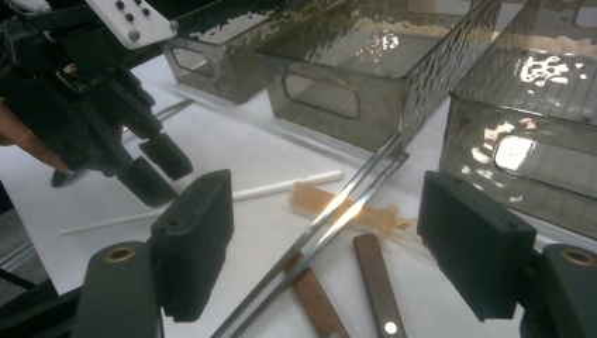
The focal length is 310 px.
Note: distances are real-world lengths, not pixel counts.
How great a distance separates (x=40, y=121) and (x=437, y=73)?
288 millimetres

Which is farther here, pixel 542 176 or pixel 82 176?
pixel 82 176

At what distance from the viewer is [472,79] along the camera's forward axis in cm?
21.8

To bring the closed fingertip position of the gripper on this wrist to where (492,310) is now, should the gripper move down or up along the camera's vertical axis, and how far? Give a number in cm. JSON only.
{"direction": "down", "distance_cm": 2.7}

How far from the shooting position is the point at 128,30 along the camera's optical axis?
17.2 cm

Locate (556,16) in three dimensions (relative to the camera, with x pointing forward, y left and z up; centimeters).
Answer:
(33.0, -28.0, 16.6)

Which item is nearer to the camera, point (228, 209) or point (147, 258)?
point (147, 258)

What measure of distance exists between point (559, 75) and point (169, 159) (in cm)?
39.7

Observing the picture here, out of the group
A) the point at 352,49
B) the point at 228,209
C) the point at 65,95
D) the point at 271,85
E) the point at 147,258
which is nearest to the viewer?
the point at 147,258

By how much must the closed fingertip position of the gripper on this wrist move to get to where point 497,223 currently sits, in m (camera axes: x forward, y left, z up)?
(-0.043, -0.037, -0.006)

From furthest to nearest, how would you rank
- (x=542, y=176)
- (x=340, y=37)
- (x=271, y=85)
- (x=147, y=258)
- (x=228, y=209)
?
(x=340, y=37) > (x=271, y=85) > (x=542, y=176) > (x=228, y=209) > (x=147, y=258)

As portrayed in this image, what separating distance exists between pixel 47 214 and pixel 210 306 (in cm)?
20.5

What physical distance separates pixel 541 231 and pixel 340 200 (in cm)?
13.0

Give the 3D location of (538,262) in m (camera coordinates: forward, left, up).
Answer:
(0.066, -0.052, -0.020)

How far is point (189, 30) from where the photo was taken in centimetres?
44.1

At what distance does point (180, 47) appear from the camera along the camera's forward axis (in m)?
0.373

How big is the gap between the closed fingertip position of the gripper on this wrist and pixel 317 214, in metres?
0.126

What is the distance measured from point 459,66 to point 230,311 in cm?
30.9

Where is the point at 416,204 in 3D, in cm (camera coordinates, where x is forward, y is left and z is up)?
(22.8, -8.8, -2.7)

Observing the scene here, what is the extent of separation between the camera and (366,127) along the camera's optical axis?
10.21 inches

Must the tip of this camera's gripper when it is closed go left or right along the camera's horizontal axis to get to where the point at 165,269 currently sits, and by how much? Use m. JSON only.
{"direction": "left", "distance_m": 0.038}

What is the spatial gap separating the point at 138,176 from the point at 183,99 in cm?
22.3

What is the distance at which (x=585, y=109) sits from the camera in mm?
275

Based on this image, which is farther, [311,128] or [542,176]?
[311,128]

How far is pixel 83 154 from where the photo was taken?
179 millimetres

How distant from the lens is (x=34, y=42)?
0.165 m

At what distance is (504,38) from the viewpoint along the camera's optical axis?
10.04 inches
